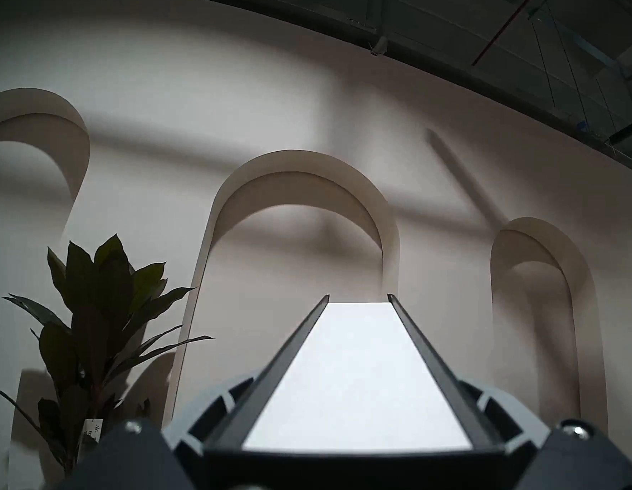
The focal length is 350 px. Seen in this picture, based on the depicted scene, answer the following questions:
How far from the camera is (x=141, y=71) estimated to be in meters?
1.514

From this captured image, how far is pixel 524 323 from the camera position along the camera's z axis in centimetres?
175.0

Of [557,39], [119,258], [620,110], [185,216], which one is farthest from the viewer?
[620,110]

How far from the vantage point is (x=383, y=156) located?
5.469 feet

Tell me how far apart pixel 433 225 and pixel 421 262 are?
20.8 cm

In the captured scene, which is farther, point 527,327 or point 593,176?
point 593,176

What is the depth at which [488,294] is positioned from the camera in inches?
60.03

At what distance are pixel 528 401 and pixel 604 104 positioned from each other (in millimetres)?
4184

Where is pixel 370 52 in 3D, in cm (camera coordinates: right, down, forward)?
(29.0, -108.7, 191.3)

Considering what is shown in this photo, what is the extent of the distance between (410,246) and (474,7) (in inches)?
124.24

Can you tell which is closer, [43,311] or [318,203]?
[43,311]

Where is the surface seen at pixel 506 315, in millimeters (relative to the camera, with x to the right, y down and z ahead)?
(1029, 380, 1738)

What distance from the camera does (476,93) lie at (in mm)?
2040

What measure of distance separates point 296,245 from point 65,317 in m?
0.936

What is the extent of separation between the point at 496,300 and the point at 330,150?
3.882 ft

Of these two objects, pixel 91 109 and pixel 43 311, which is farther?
pixel 91 109

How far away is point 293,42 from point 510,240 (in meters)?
1.644

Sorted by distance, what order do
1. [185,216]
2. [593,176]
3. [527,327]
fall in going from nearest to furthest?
[185,216] < [527,327] < [593,176]

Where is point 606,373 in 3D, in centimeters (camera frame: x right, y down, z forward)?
(154.7, 68.1, 152.2)

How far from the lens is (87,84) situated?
1430mm

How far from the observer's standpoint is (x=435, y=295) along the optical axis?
1460 mm

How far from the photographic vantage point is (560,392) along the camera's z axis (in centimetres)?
163.8

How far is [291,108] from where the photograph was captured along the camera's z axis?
64.38 inches
